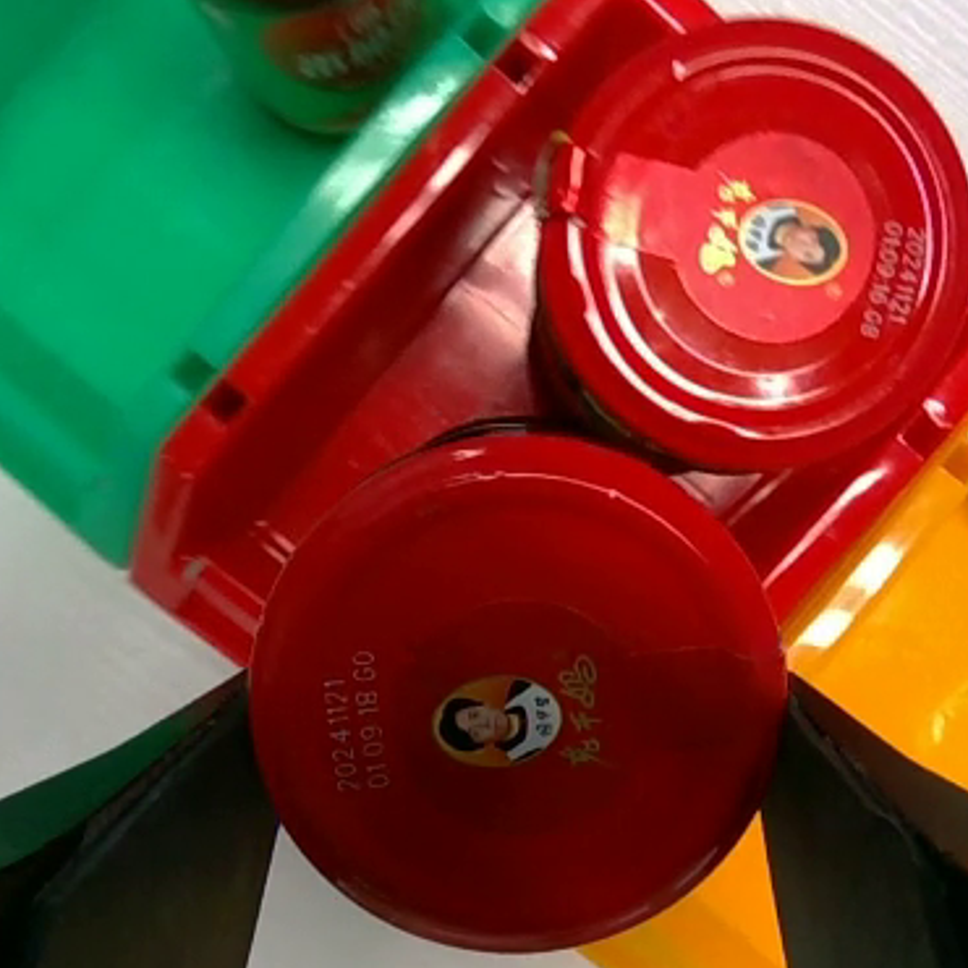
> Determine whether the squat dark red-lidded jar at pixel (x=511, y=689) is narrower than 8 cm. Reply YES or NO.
YES
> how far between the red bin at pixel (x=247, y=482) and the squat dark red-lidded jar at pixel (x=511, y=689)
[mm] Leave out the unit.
137
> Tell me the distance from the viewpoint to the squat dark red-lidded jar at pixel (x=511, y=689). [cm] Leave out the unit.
12.1
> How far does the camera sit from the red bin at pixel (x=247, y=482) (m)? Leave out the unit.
0.235
